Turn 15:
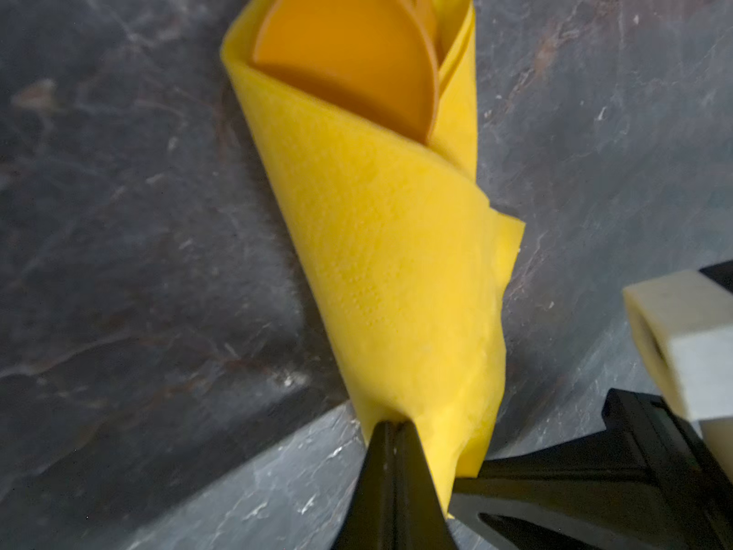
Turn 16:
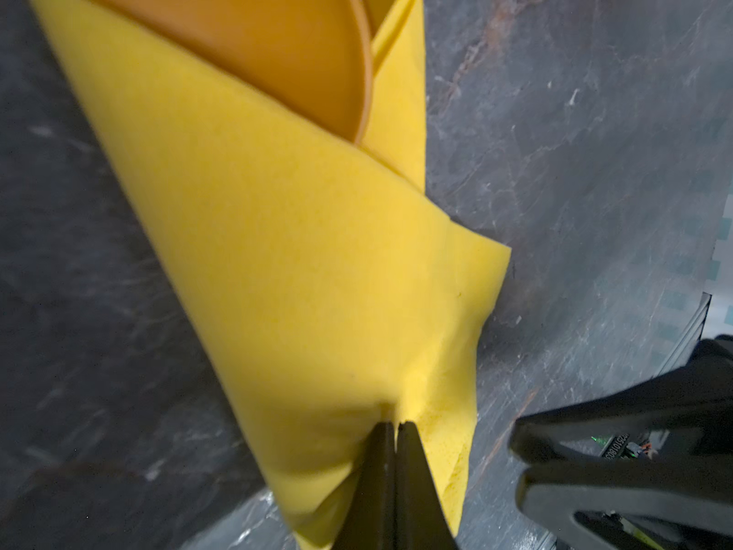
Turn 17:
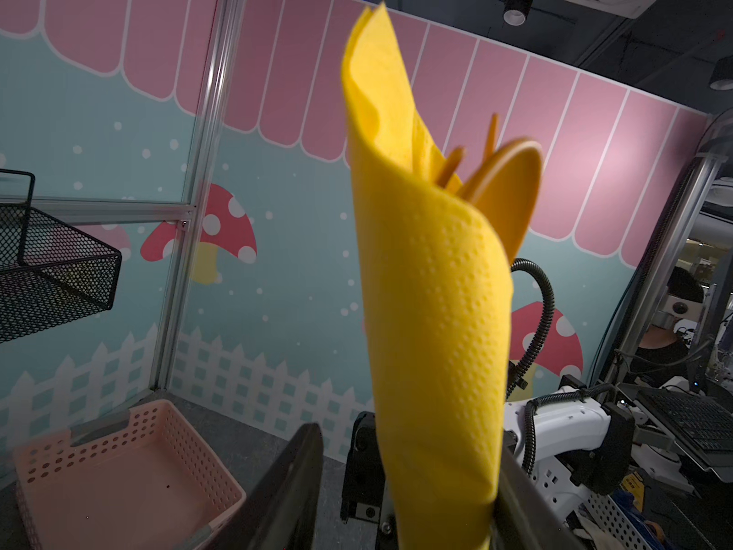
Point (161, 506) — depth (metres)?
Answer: Approximately 0.574 m
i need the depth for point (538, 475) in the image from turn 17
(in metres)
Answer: Approximately 0.421 m
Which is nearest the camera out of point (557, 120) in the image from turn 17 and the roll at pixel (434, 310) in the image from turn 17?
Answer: The roll at pixel (434, 310) in the image from turn 17
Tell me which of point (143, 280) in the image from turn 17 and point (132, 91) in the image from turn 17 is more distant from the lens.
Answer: Point (143, 280) in the image from turn 17
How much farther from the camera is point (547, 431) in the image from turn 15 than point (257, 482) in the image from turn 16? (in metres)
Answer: 0.101 m
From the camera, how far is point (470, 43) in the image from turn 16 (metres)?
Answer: Approximately 0.089 m
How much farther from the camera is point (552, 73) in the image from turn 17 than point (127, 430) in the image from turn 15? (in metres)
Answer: 0.491 m
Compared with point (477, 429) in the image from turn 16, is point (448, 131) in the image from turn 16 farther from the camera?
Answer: No
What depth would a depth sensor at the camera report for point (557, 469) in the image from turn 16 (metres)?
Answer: Approximately 0.089 m
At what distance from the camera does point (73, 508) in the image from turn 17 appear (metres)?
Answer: Approximately 0.542 m
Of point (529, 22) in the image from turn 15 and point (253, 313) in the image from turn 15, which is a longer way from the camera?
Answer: Point (529, 22) in the image from turn 15
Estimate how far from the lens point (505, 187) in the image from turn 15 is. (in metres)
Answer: Approximately 0.123 m
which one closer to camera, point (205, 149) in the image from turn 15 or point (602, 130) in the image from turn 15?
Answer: Point (205, 149) in the image from turn 15
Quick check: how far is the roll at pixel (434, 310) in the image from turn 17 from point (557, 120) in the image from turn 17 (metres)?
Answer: Approximately 0.713 m
